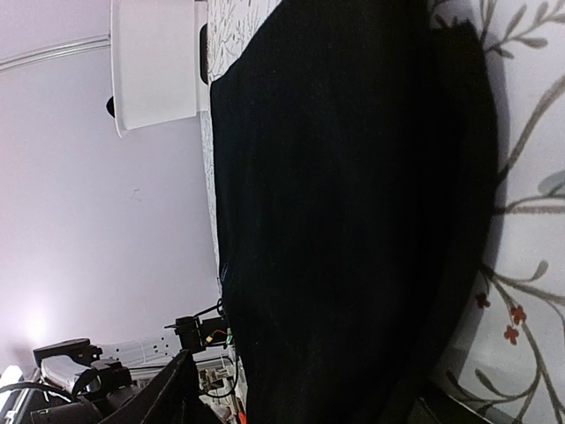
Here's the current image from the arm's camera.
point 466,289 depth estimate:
6 cm
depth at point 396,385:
7 cm
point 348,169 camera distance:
8 cm
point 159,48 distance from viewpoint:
43 cm
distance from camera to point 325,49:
8 cm
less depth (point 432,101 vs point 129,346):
point 432,101
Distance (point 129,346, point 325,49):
61 cm
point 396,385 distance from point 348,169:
7 cm
